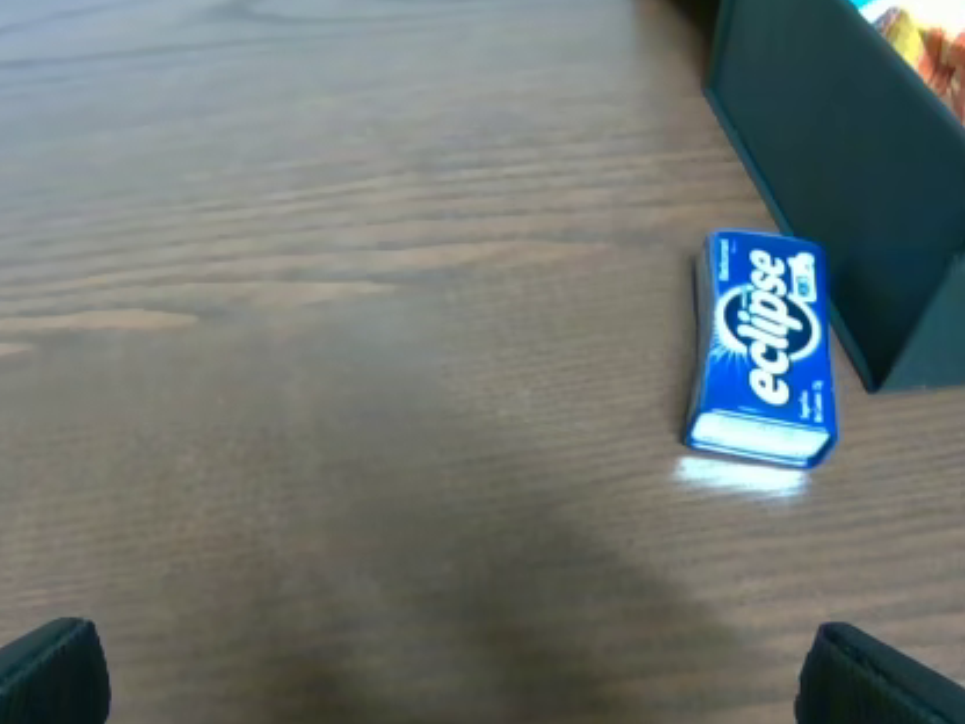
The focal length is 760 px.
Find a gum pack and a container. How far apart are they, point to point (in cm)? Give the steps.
Gum pack: at (764, 346), depth ≈ 22.2 cm
Container: at (905, 233), depth ≈ 21.2 cm
Offset across the image ≈ 4.8 cm
Depth offset = 22.2 - 21.2 = 1.0 cm
Straight-line distance = √(offset across the image² + depth offset²) = √(4.8² + 1.0²) = 4.9 cm
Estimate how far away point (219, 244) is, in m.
0.30
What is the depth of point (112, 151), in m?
0.35
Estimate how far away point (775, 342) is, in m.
0.22
